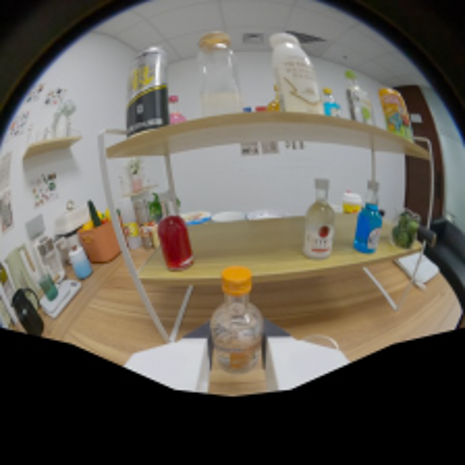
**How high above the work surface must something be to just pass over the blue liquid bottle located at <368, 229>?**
25.1 centimetres

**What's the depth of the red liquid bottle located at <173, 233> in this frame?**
20.7 centimetres

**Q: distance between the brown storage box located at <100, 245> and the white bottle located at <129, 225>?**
15.1 centimetres

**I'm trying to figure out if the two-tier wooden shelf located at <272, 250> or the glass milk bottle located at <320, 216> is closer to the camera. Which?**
the glass milk bottle

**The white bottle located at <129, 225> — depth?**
64.8 centimetres

